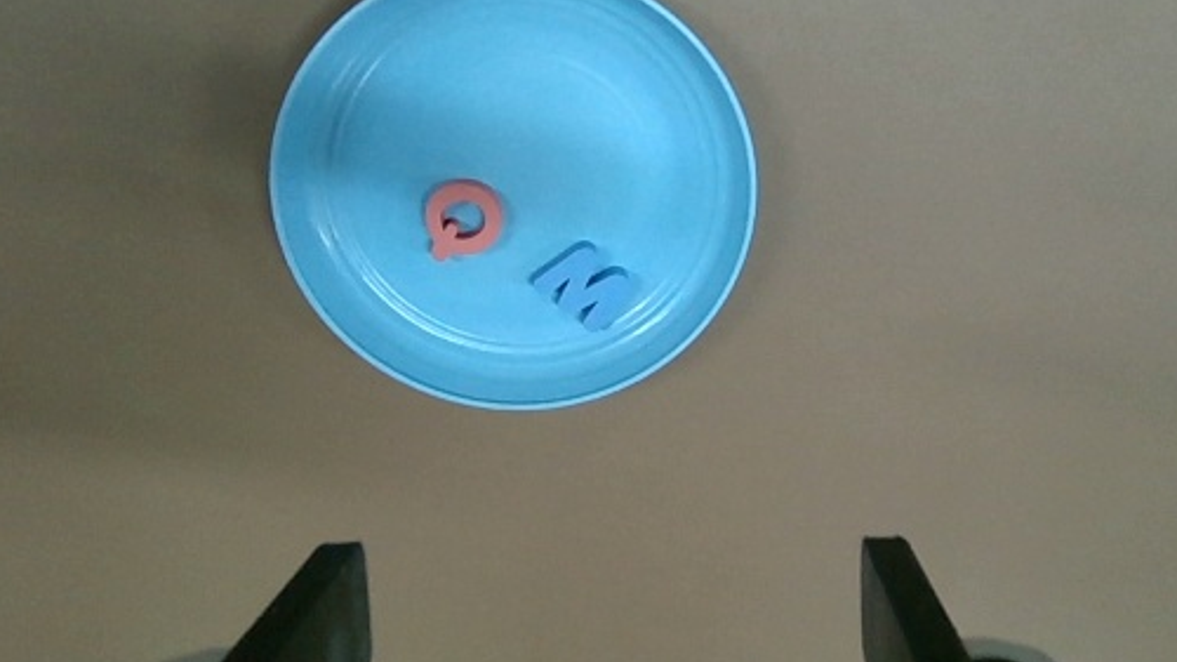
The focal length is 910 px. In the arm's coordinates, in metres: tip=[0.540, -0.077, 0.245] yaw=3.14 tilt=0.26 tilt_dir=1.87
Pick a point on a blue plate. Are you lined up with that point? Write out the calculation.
Blue plate: pixel (516, 74)
Going straight down, the gripper lands at: (597, 159)
Gap right in the image: about -0.031 m
Gap up in the image: about 0.038 m
Image right, in the arm's axes = (cos(yaw), sin(yaw)) = (cos(3.14), sin(3.14)) = (-1.000, 0.002)
Image up, in the arm's axes = (-sin(yaw), cos(yaw)) = (-0.002, -1.000)
Move = gap right * image right + gap up * image up = -0.031 * (-1.000, 0.002) + 0.038 * (-0.002, -1.000) = (0.031, -0.038) m
Goal = tip + move = (0.540, -0.077) + (0.031, -0.038) = (0.571, -0.115) m
Distance to move = sqrt(0.031^2 + (-0.038)^2) = 0.049 m
Lined up (within 0.02 m)? 0.049 >= 0.02, so no
